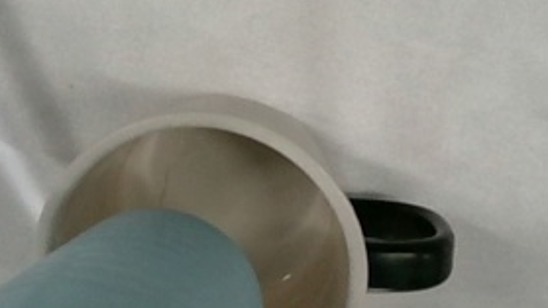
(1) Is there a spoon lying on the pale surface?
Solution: No, there is no spoon on the surface.
(2) Judging by the image, how wide do you think the small black handle at pixel 405,246 is? Answer in a sentence.
Solution: Edge to edge, the small black handle at pixel 405,246 spans 0.032 m.
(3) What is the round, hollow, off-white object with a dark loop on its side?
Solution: A mug
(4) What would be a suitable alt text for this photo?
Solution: A pale mug with a black handle on a whitish surface, with a rounded blue object in front of it.
